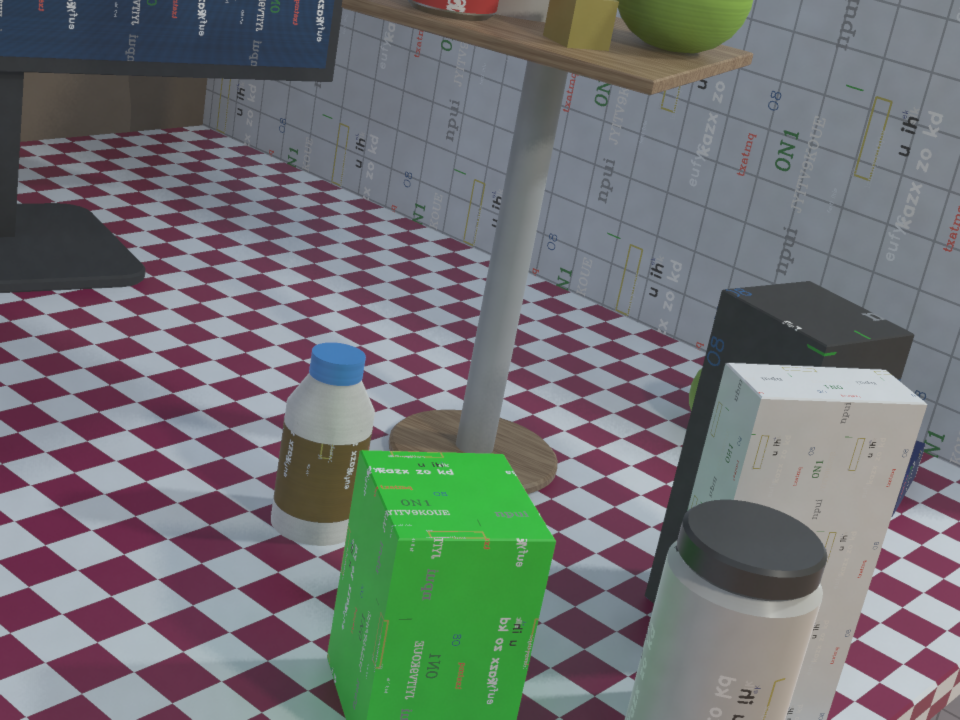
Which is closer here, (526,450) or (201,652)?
(201,652)

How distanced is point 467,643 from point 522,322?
586 mm

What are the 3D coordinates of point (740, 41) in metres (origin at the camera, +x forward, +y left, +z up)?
(1.161, -0.203, 0.249)

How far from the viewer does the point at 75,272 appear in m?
1.133

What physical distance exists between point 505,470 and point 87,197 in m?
0.742

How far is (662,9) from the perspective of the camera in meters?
0.820

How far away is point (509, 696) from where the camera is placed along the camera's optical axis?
2.249 ft

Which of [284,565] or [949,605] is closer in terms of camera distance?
[284,565]

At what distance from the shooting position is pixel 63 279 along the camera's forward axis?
111.8cm

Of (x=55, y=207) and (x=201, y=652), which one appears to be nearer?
(x=201, y=652)

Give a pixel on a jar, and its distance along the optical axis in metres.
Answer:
(730, 616), 0.620 metres

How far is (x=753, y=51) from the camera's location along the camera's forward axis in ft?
3.790

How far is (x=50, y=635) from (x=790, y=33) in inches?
28.13

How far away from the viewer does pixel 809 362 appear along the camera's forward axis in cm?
74.1

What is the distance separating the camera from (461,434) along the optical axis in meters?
0.970

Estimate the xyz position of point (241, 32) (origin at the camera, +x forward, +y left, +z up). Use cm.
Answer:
(119.8, 19.2, 26.4)

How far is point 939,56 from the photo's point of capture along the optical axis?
41.71 inches

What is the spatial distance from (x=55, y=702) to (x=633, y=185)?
724 millimetres
